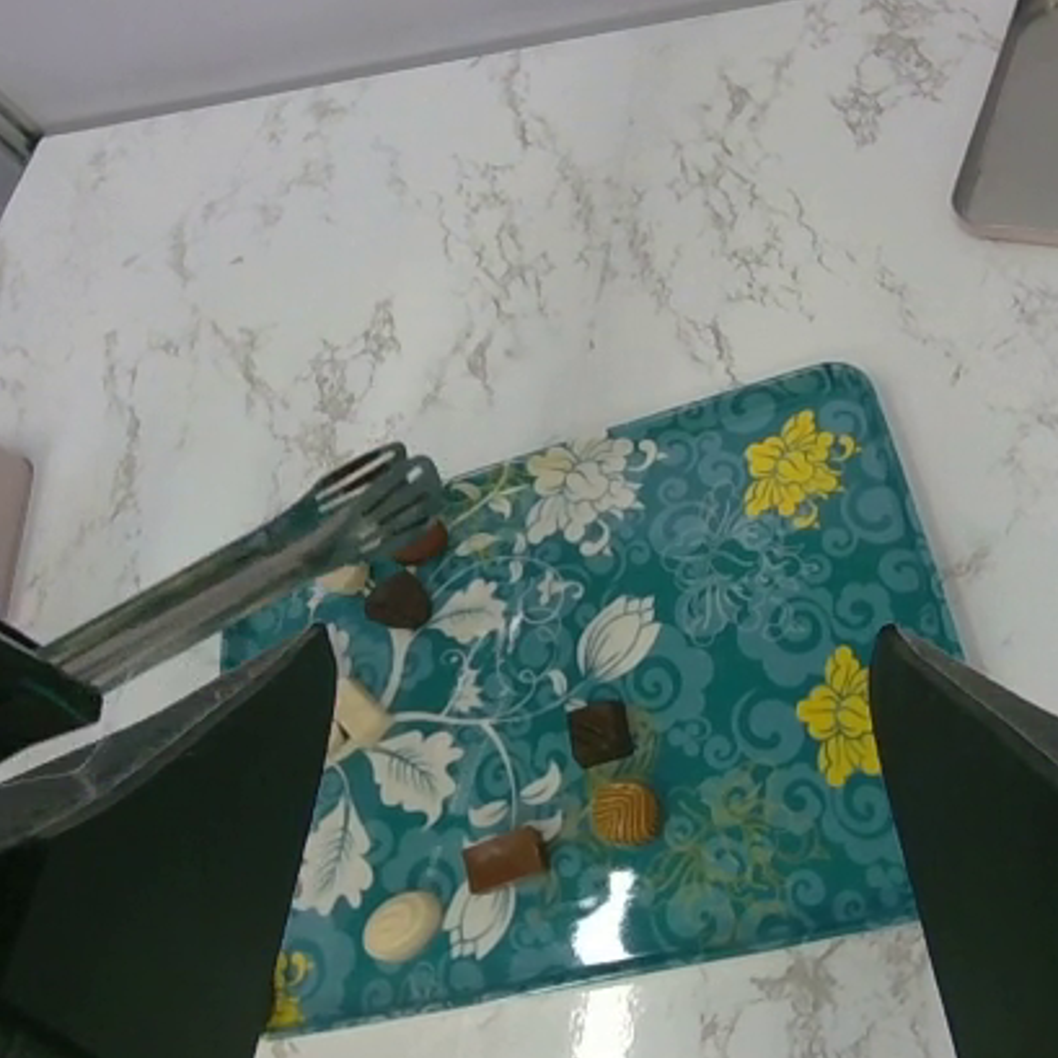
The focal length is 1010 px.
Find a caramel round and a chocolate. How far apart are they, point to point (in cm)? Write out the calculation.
Caramel round: pixel (627, 818), depth: about 43.9 cm
Chocolate: pixel (505, 857), depth: about 45.1 cm
Offset across the image: about 5.8 cm
Depth offset = 45.1 - 43.9 = 1.2 cm
Total distance = sqrt(offset across the image^2 + depth offset^2) = sqrt(5.8^2 + 1.2^2) = 5.9 cm
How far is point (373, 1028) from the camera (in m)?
0.458
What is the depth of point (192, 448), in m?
0.661
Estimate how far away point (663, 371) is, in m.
0.563
